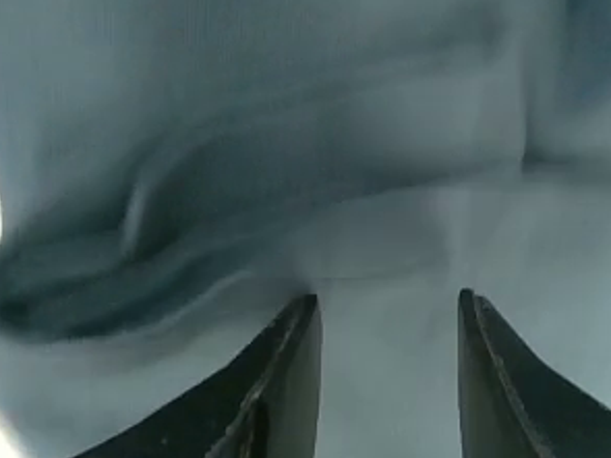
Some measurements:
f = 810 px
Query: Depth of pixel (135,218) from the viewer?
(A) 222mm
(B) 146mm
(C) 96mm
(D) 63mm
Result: B
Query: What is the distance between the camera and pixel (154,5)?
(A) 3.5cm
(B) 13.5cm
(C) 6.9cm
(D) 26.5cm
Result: B
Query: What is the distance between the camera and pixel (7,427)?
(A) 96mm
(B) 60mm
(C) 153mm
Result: C
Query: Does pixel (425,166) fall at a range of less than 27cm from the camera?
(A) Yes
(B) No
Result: A
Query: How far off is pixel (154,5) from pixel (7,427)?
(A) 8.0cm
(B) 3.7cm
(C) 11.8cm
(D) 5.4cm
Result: A
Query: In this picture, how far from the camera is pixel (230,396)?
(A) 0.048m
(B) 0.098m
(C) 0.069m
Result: B
